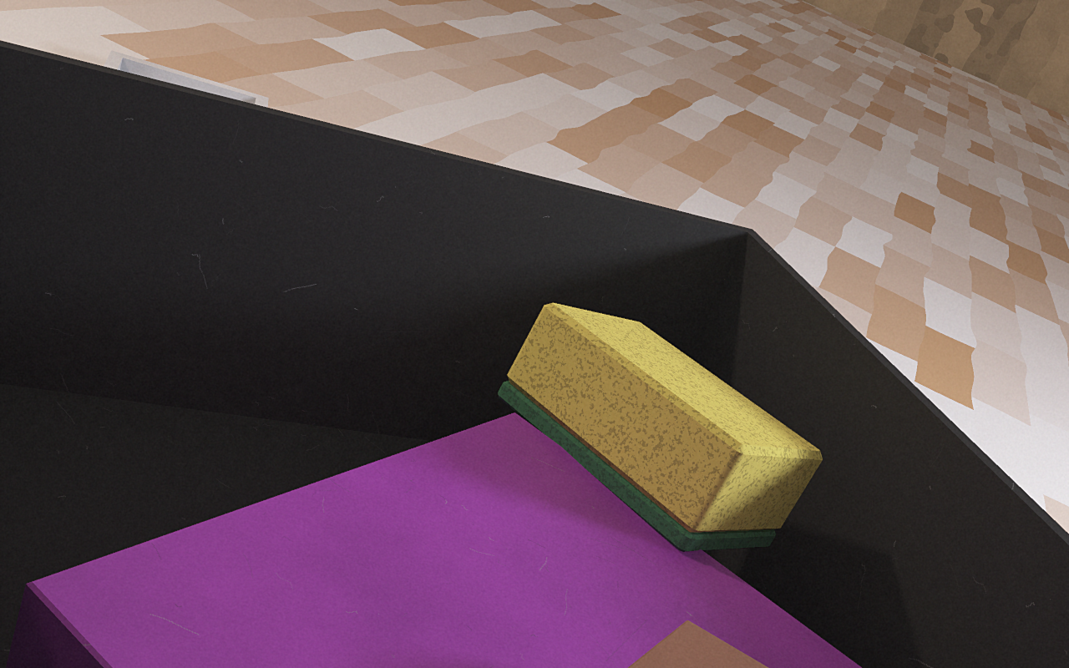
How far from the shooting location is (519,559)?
0.993 feet

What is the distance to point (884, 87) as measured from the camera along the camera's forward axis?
6.735 feet

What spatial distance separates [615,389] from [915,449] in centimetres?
9.9

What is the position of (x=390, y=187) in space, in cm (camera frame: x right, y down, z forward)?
(-5.0, -5.1, 41.0)

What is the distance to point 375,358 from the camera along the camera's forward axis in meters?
0.444

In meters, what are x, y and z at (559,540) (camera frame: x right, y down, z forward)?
(0.007, 0.056, 0.317)

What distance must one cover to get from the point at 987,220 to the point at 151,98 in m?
1.148

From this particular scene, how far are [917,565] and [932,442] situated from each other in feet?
0.125

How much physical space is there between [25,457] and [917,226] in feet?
3.182

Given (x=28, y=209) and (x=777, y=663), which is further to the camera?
(x=28, y=209)

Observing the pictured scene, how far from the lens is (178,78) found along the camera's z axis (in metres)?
0.709

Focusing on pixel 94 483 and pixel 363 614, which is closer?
pixel 363 614

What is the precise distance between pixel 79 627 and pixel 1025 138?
2.211 metres

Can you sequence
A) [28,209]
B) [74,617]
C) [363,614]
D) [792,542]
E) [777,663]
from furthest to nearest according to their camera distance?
1. [792,542]
2. [28,209]
3. [777,663]
4. [363,614]
5. [74,617]

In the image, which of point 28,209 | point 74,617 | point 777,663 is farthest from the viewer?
point 28,209

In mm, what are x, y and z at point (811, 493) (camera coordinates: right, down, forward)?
(96, 56, 410)

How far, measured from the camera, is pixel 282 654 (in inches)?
9.58

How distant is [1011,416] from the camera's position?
2.526 feet

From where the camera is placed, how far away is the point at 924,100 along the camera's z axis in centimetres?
209.7

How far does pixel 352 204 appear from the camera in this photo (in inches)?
16.09

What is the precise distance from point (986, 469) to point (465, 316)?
19.4 cm

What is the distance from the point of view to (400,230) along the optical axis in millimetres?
420
